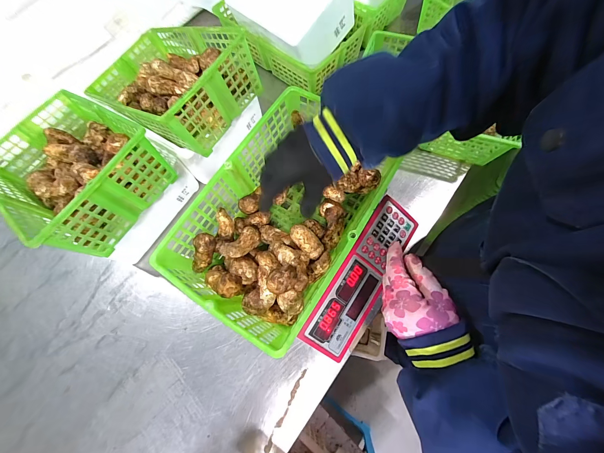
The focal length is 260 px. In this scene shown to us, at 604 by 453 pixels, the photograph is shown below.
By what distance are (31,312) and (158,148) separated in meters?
0.423

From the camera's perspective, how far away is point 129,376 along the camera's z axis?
0.485m

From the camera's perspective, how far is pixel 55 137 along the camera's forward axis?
49.0 cm

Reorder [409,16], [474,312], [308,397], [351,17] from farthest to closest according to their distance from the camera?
[409,16] → [351,17] → [308,397] → [474,312]

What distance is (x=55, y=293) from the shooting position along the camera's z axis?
53.9cm

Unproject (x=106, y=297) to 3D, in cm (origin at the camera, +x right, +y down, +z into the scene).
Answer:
(-40.1, 14.6, 53.2)

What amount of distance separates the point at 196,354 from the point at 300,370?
201 mm

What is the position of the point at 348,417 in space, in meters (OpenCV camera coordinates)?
(0.188, 0.770, 1.044)

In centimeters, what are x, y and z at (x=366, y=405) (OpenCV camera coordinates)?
(26.7, 74.6, 108.0)

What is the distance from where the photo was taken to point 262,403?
0.461 m

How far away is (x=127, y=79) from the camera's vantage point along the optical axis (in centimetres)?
57.6

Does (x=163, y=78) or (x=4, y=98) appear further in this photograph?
(x=4, y=98)

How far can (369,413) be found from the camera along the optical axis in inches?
41.76

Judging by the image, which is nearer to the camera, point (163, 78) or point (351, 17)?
point (163, 78)

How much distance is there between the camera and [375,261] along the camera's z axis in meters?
0.471

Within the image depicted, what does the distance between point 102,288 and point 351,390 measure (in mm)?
1017

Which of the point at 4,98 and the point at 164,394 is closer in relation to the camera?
the point at 164,394

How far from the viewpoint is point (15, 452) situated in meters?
0.455

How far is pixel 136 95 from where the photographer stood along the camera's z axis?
548 millimetres

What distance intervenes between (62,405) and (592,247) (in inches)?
29.61

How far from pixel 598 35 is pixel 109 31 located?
0.897m

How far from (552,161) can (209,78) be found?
431 millimetres

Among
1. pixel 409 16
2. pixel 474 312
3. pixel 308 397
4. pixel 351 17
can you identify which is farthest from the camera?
pixel 409 16
